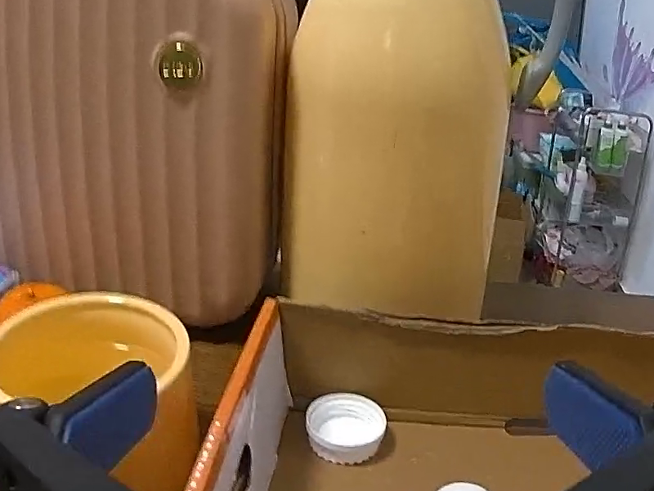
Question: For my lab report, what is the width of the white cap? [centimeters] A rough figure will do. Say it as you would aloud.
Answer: Four centimetres.

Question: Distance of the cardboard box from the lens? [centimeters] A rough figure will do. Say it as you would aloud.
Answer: Thirty-one centimetres.

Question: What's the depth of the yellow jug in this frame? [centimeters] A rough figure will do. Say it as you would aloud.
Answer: Thirty-three centimetres.

